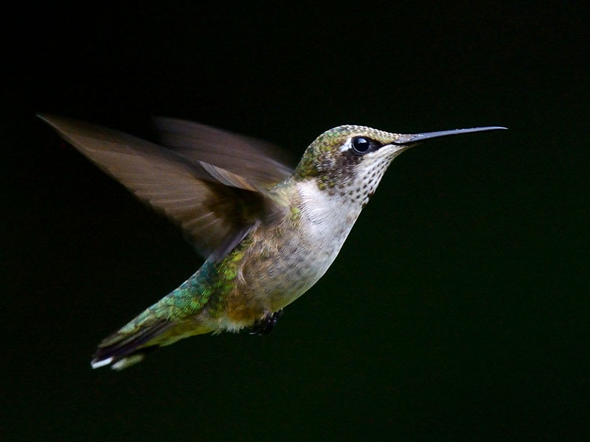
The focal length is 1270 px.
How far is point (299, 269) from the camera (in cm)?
20.7
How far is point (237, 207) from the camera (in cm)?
20.8
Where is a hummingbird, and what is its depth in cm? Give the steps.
Position in the image: (240, 219)
Edges: (94, 354), (493, 129)
Apparent size = sqrt((493 - 94)^2 + (354 - 129)^2) = 458 px
Physical size: about 7.6 cm
Depth = focal length * physical size / apparent size = 1270 * 7.6 / 458 = 21.1 cm
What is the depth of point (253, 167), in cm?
24.3
